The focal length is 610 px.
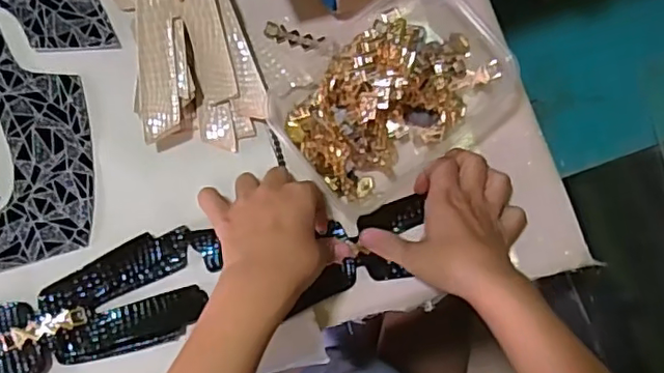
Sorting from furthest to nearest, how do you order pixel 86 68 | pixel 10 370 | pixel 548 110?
pixel 548 110, pixel 86 68, pixel 10 370

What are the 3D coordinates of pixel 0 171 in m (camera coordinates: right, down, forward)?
(-0.248, -0.011, 0.444)

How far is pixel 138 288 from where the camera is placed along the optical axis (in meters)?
0.443

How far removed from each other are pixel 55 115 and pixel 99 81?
0.138 feet

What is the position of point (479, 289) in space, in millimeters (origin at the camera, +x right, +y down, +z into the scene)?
(93, 66, 386)

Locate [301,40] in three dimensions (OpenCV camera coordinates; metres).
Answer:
(-0.026, -0.118, 0.502)

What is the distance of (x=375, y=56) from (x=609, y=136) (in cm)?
33.5

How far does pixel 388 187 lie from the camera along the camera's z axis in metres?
0.485

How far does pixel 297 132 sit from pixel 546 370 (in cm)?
24.9

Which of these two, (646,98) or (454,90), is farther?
(646,98)

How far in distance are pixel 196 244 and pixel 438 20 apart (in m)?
0.269

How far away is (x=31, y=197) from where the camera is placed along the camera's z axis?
1.463ft

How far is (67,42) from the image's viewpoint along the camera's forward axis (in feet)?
1.505

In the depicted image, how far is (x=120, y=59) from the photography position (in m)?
0.469

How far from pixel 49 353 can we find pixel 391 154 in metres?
0.298

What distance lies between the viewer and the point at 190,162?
468 mm

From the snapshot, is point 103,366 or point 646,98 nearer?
point 103,366

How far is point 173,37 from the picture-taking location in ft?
1.478

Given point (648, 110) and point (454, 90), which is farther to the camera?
point (648, 110)

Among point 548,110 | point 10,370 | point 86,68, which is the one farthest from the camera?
point 548,110

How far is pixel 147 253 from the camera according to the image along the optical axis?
0.449 m

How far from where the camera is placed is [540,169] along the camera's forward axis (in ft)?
1.636

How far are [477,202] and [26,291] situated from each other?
33.4 centimetres
